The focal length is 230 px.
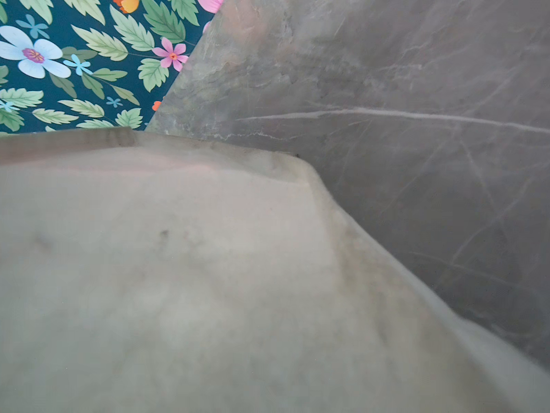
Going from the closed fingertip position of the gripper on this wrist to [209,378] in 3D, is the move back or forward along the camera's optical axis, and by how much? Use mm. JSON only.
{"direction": "back", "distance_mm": 31}

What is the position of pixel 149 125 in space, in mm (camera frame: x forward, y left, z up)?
(495, 270, 163)

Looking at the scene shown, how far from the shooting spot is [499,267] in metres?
0.117

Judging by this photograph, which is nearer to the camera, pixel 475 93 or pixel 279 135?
pixel 475 93

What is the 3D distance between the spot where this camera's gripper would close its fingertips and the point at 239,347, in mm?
20

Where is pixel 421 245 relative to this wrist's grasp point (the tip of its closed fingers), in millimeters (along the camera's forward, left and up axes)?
(44, -88, 26)

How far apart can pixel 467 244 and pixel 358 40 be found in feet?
0.501

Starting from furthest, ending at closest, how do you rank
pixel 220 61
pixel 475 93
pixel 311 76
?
pixel 220 61
pixel 311 76
pixel 475 93

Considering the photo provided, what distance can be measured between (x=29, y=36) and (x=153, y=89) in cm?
17.3

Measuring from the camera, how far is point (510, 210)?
0.378 ft

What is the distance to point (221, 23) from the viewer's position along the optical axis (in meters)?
0.318

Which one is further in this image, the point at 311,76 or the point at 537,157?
the point at 311,76

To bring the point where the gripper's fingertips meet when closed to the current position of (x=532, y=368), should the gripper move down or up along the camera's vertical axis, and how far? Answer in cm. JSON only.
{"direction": "down", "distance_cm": 2.1}

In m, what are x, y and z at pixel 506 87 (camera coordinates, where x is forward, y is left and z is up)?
(0.118, -0.121, 0.058)

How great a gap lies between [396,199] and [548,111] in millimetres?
76

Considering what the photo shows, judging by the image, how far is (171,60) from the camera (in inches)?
16.10

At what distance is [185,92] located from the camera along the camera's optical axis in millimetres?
383

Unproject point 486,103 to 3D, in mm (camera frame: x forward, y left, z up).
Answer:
(123, -114, 52)

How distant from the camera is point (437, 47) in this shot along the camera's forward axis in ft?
0.457

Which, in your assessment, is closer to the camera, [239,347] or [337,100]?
[239,347]

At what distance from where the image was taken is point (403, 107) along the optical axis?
151 millimetres

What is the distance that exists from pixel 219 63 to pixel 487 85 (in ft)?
0.979

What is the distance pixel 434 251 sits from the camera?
0.137m

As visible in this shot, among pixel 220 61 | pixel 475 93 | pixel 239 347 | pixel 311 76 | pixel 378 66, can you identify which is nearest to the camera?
pixel 239 347

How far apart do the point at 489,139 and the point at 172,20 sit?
16.85 inches

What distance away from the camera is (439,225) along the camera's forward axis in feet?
0.443
